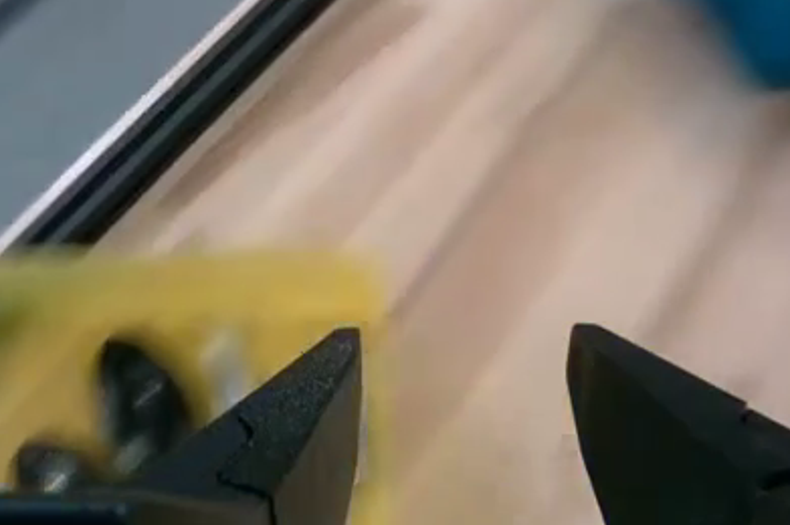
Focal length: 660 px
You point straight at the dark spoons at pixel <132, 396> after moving 4.8 inches to the left and 3.8 inches down.
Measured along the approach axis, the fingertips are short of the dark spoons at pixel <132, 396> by 5.2 inches.
